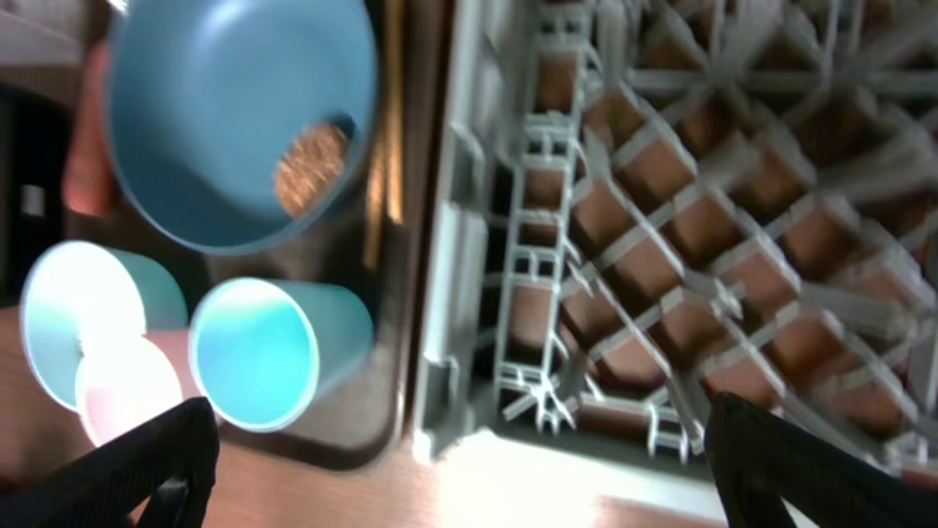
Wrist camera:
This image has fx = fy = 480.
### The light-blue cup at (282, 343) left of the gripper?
yes

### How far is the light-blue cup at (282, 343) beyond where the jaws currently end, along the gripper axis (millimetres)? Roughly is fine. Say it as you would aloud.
one hundred eighty millimetres

